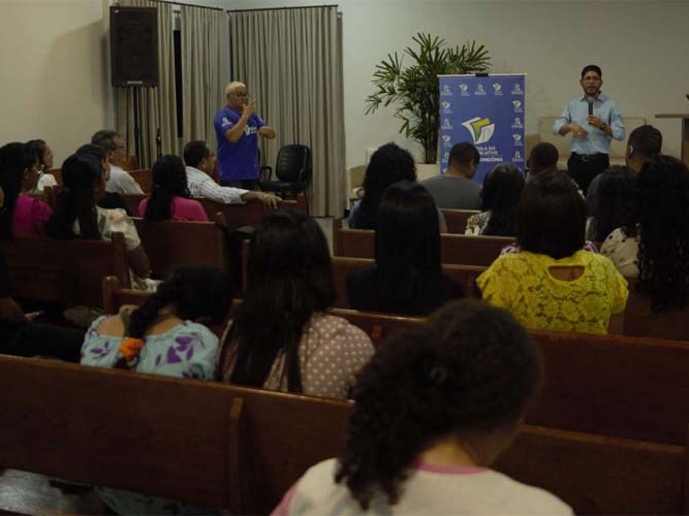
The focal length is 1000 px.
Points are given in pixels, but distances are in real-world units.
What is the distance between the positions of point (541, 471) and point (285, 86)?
9367 mm

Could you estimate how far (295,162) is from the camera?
33.3ft

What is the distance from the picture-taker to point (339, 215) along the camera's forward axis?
11.1 m

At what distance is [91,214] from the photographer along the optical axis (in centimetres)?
436

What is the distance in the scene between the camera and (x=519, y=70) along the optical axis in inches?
408

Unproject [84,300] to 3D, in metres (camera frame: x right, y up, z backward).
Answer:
(-1.10, -0.18, -4.22)

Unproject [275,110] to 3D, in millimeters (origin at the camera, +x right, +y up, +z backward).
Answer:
(-757, 1609, -10969)

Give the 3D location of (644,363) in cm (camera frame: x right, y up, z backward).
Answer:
(75, -27, -255)

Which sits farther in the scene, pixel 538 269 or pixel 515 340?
pixel 538 269

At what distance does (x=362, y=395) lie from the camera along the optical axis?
1.28m

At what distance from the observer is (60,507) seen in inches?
120

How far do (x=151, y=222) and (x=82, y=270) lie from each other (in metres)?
0.72

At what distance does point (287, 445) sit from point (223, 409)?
0.52 ft

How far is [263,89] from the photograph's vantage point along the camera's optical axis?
36.0 feet

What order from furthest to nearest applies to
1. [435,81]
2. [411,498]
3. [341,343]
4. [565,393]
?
[435,81] → [565,393] → [341,343] → [411,498]

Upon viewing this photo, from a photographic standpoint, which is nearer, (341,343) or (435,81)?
(341,343)

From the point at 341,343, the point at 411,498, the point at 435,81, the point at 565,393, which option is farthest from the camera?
the point at 435,81

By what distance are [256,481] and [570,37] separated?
8.82 metres

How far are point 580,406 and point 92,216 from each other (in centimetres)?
250

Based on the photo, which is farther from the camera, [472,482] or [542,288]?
[542,288]

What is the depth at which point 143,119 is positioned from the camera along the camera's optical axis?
31.8 feet

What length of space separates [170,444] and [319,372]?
14.3 inches

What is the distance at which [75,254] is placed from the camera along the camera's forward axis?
415 cm
